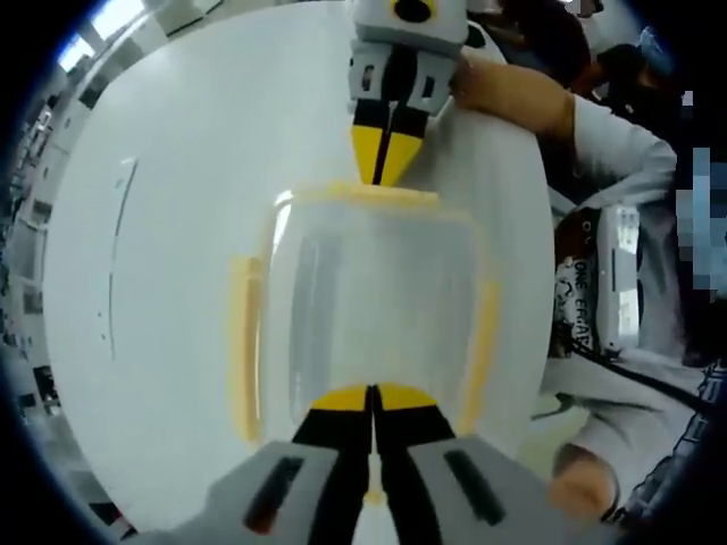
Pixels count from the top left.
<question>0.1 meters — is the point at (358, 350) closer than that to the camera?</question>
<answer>No.</answer>
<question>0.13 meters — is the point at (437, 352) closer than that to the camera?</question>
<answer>No.</answer>
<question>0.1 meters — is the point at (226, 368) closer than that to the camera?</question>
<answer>No.</answer>
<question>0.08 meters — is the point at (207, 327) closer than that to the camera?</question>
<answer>No.</answer>
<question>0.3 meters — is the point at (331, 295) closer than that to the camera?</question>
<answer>Yes.</answer>
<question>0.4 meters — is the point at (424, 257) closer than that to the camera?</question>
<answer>Yes.</answer>
